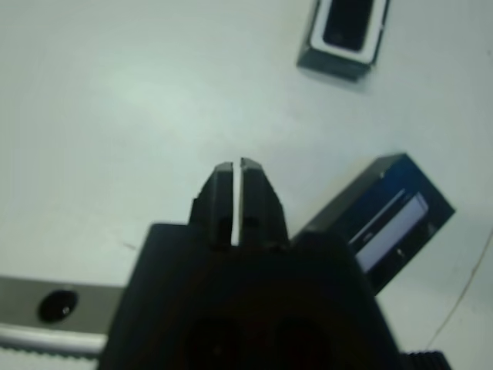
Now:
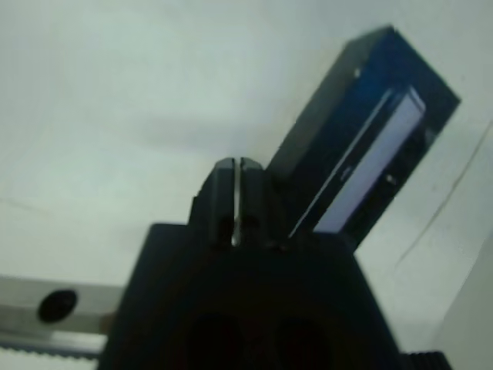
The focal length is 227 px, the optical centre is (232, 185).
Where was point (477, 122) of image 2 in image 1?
[484, 220]
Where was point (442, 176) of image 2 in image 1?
[461, 262]
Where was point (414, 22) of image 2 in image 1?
[419, 155]
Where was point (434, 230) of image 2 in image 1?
[462, 309]
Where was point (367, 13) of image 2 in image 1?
[384, 151]
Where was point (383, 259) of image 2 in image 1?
[419, 332]
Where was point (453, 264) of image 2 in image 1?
[485, 344]
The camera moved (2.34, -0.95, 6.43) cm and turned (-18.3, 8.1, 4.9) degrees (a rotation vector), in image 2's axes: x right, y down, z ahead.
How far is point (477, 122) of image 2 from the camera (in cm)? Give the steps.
Match in image 1: (484, 220)
Lens distortion: too large to triangulate
Estimated depth ≈ 13.4 cm
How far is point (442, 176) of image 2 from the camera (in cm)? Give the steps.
Match in image 1: (461, 262)
Lens distortion: too large to triangulate
Estimated depth ≈ 14.1 cm
